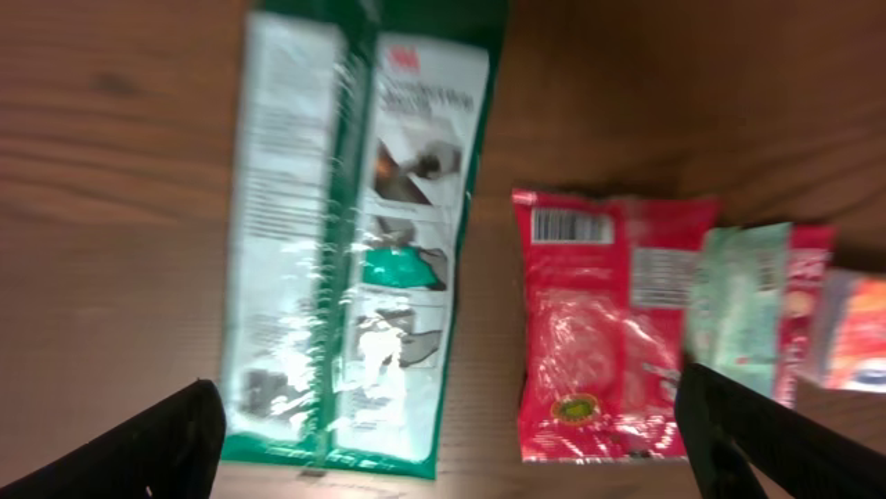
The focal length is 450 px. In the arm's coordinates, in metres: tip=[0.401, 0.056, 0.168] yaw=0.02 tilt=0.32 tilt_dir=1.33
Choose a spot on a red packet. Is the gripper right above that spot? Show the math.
Red packet: at (602, 326)
Going straight down, the gripper lands at: (416, 275)
Offset right in the picture ≈ 0.101 m
Offset up in the picture ≈ -0.026 m
Picture right, in the arm's axes = (cos(yaw), sin(yaw)) = (cos(0.02), sin(0.02)) = (1.000, 0.020)
Picture up, in the arm's axes = (-sin(yaw), cos(yaw)) = (-0.020, 1.000)
Move = offset right · picture right + offset up · picture up = 0.101 · (1.000, 0.020) + (-0.026) · (-0.020, 1.000) = (0.102, -0.024) m
Goal = tip + move = (0.401, 0.056) + (0.102, -0.024) = (0.503, 0.032) m
Length of the move = √(0.102² + (-0.024)²) = 0.105 m
Lined up (within 0.02 m)? 0.105 ≥ 0.02, so no
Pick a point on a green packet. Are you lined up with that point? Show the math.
Green packet: at (352, 237)
Going straight down, the gripper lands at: (416, 275)
Offset right in the picture ≈ -0.035 m
Offset up in the picture ≈ 0.022 m
Picture right, in the arm's axes = (cos(yaw), sin(yaw)) = (cos(0.02), sin(0.02)) = (1.000, 0.020)
Picture up, in the arm's axes = (-sin(yaw), cos(yaw)) = (-0.020, 1.000)
Move = offset right · picture right + offset up · picture up = -0.035 · (1.000, 0.020) + 0.022 · (-0.020, 1.000) = (-0.035, 0.021) m
Goal = tip + move = (0.401, 0.056) + (-0.035, 0.021) = (0.366, 0.077) m
Length of the move = √((-0.035)² + 0.021²) = 0.041 m
Lined up (within 0.02 m)? 0.041 ≥ 0.02, so no
